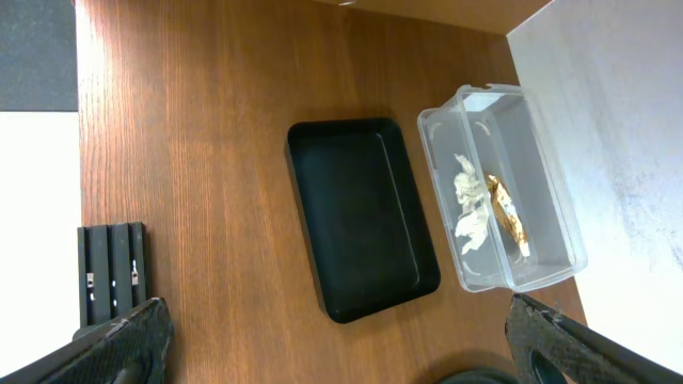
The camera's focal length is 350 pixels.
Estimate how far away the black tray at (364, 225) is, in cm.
51.0
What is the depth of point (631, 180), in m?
0.59
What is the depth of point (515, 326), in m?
0.09
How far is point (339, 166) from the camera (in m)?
0.52
